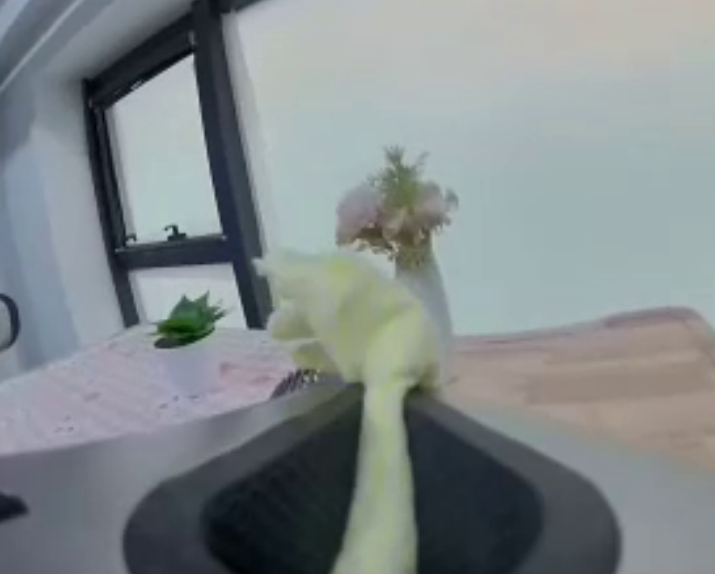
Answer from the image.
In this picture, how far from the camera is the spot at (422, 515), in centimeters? The camera is 10.3 centimeters from the spot at (422, 515).
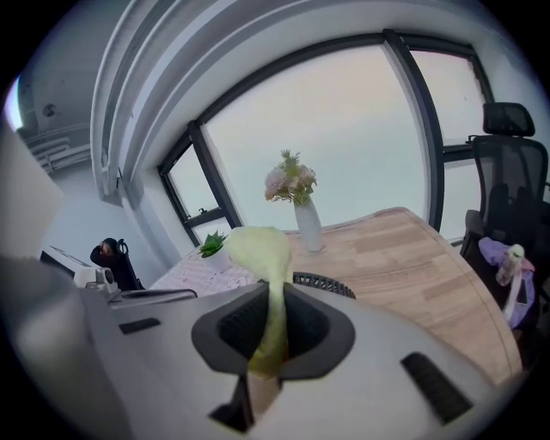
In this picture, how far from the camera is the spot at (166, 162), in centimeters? The camera is 123.8 centimeters from the spot at (166, 162).
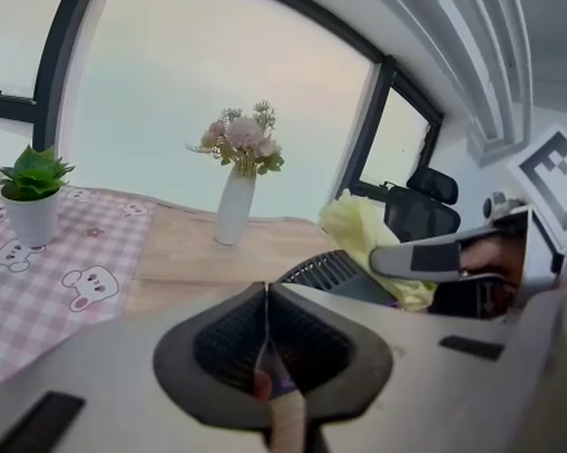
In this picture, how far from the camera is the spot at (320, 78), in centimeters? The camera is 88.4 centimeters from the spot at (320, 78).
